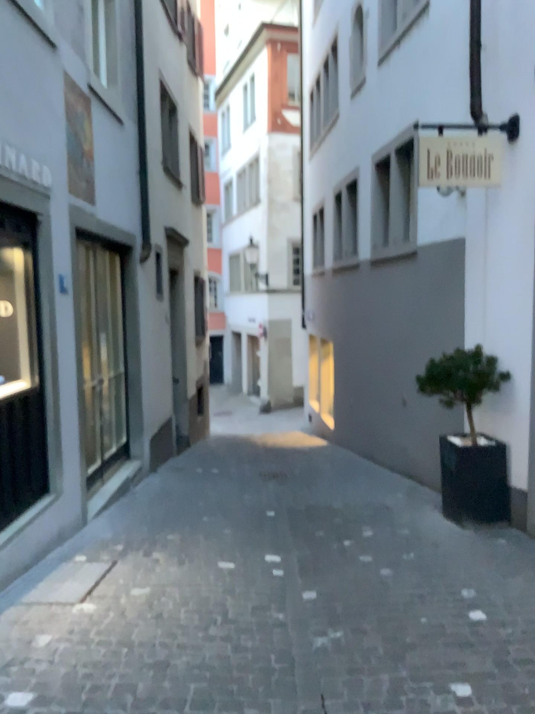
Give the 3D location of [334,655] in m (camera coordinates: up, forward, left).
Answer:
(-1.40, 2.76, -0.31)

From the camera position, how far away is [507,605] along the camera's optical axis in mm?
3217

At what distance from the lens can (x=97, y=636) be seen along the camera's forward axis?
2922 mm

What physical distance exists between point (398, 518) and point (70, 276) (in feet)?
10.9

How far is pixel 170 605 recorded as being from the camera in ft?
10.8

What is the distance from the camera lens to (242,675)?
102 inches

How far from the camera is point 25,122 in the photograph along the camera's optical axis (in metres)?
4.14

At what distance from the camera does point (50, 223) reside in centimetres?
447

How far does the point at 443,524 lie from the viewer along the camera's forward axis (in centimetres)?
474

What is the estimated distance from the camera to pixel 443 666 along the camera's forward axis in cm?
262

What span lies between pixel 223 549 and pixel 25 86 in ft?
11.6

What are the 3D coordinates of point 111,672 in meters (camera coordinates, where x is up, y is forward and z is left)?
(-1.39, 2.59, 0.67)

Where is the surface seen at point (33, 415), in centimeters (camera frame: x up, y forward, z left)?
(-48, 433, 167)

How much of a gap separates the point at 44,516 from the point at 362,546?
2.29 meters

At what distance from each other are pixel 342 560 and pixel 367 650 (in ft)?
4.14

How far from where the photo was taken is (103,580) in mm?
3668
